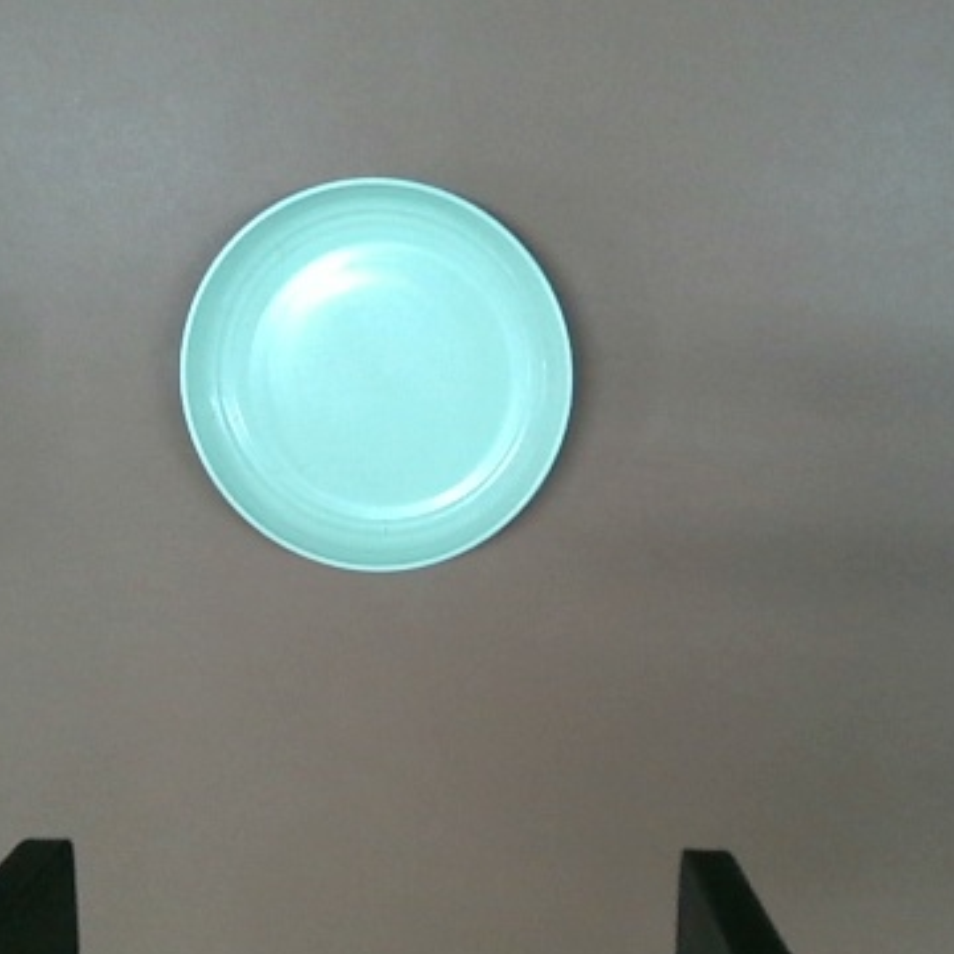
For the pale mint-green plate, is its width over 20 inches?
Answer: nope
distance camera the pale mint-green plate
Report lengths in inches. No need to be exact.
Answer: around 21 inches
